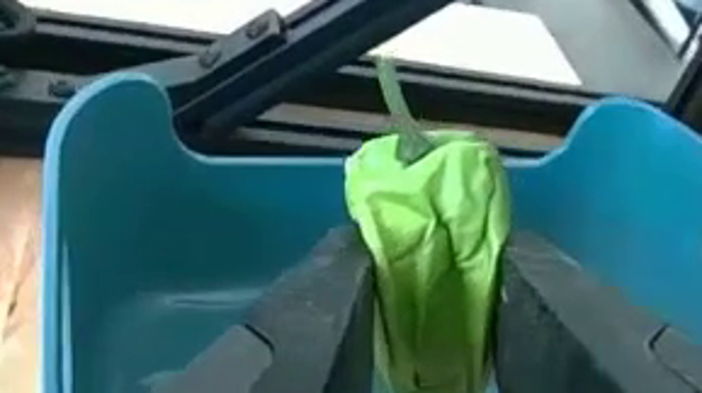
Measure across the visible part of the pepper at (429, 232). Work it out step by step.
True size ≈ 1.9 cm
Endpoints: (360, 232), (508, 232)
Size in the image = 508 - 360 = 148 px
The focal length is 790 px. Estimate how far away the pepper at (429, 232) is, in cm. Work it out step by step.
Depth = focal length × true size / size in the image = 790 × 1.9 / 148 = 10.1 cm
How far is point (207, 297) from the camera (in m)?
0.239
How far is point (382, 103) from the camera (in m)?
0.356
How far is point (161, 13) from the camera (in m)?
0.387
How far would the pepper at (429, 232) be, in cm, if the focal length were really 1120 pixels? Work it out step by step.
Depth = focal length × true size / size in the image = 1120 × 1.9 / 148 = 14.4 cm
